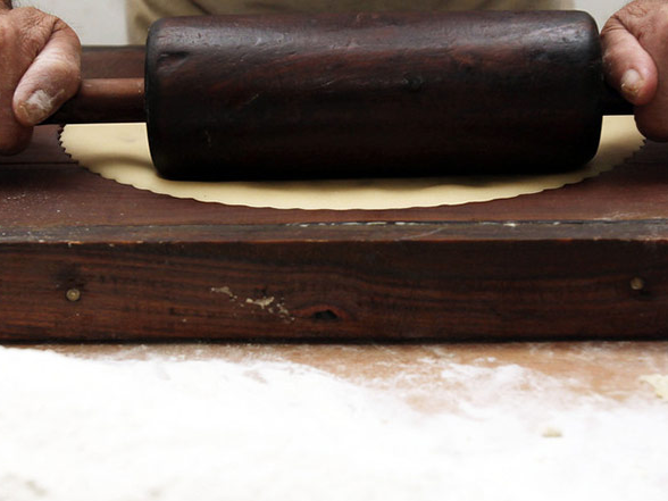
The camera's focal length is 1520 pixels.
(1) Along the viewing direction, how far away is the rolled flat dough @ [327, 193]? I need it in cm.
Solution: About 74.1 centimeters.
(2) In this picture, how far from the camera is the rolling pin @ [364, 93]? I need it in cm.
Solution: About 74.0 centimeters.
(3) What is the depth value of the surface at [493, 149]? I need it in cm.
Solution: About 74.8 centimeters.
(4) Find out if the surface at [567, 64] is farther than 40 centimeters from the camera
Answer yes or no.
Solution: Yes.
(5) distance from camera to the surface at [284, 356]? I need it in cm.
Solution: About 67.6 centimeters.
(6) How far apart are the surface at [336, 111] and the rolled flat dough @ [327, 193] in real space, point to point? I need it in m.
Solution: About 0.040 meters.
